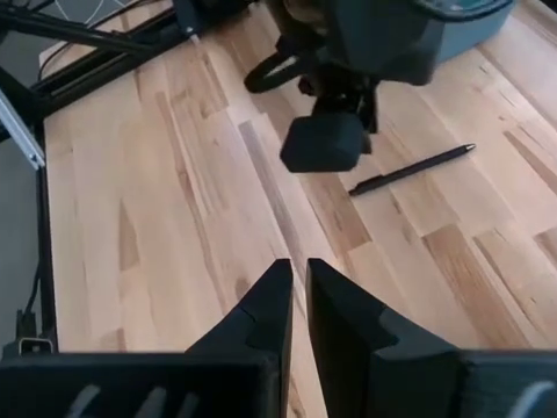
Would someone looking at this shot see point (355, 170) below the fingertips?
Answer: No
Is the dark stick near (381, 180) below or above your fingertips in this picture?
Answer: Above
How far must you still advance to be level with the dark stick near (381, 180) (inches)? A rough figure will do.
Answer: 12 in
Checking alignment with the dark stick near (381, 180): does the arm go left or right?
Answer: Right
